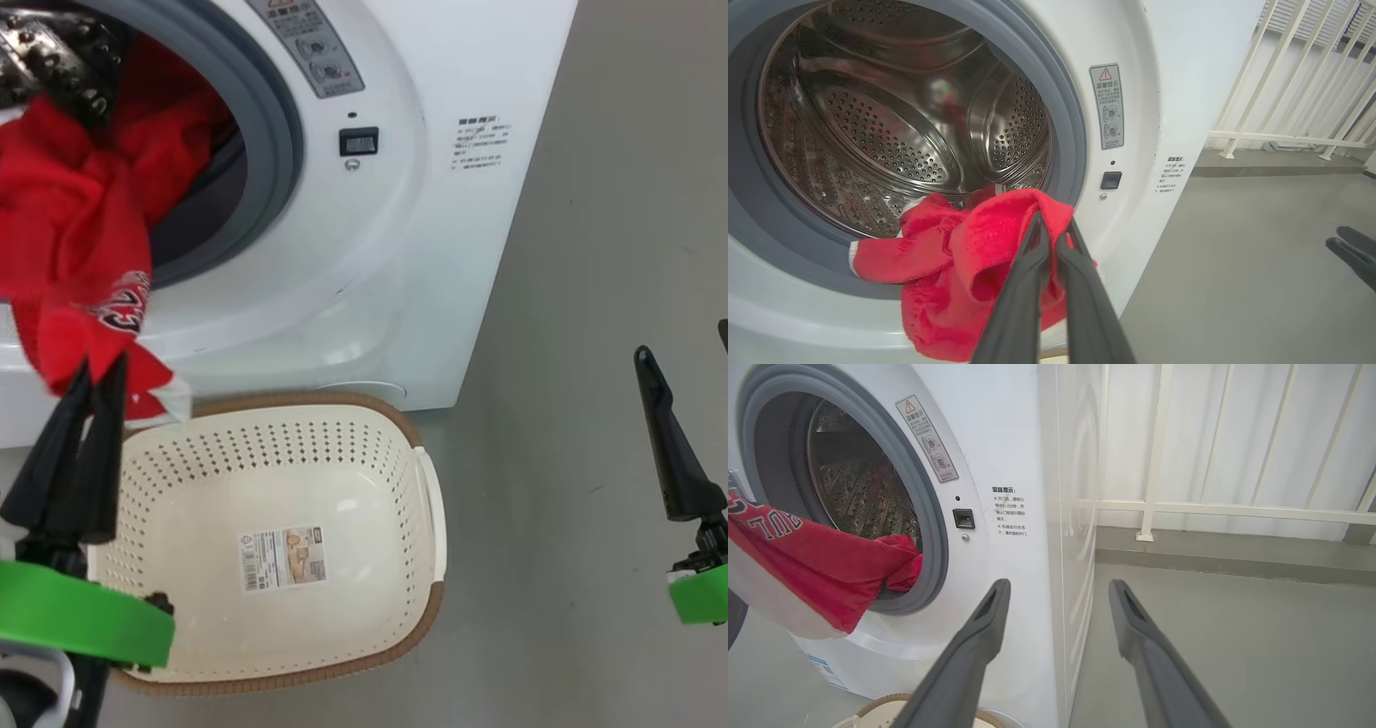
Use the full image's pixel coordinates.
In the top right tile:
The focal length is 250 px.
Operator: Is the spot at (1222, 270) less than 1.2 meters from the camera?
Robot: Yes
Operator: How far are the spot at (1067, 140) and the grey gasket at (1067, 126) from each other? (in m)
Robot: 0.016 meters
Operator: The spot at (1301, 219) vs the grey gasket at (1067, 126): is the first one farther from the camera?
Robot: Yes
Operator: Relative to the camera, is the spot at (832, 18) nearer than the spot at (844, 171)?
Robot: Yes
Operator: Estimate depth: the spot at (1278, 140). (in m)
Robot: 1.638 meters
